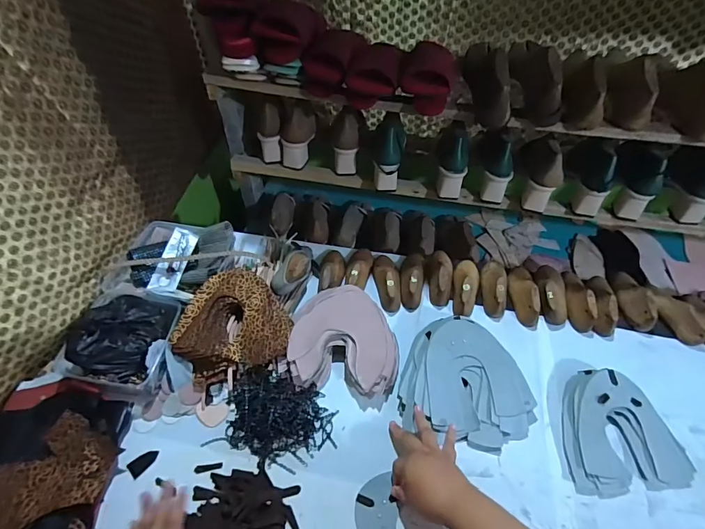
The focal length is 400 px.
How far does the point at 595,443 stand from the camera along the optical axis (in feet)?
2.029

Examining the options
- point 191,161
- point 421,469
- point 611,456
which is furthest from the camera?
point 191,161

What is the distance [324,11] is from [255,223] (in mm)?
568

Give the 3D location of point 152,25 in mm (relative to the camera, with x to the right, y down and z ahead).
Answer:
(-417, -500, 834)

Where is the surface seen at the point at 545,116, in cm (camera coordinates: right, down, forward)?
(32.6, -25.1, 67.6)

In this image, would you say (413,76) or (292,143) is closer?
(413,76)

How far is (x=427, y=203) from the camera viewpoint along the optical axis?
3.871ft

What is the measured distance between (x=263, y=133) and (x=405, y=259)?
0.411 m

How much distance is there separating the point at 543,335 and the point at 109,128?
920 millimetres

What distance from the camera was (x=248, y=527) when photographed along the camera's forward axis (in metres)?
0.533

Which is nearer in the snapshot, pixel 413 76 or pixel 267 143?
pixel 413 76

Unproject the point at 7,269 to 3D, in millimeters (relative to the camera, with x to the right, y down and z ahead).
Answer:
(-527, 7, 609)

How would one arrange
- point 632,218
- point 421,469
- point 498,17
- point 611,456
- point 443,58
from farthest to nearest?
point 498,17, point 632,218, point 443,58, point 611,456, point 421,469

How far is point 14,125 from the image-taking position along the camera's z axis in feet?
1.913

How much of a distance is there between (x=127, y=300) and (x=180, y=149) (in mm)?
476

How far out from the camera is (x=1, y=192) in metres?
0.581

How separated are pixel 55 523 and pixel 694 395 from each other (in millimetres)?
1013

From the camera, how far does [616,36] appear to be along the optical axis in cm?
88.8

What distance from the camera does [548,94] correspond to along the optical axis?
2.152 feet

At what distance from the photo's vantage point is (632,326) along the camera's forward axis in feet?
2.544

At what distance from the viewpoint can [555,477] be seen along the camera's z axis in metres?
0.606

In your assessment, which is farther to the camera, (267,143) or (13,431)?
(267,143)

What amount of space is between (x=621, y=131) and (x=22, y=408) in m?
1.114
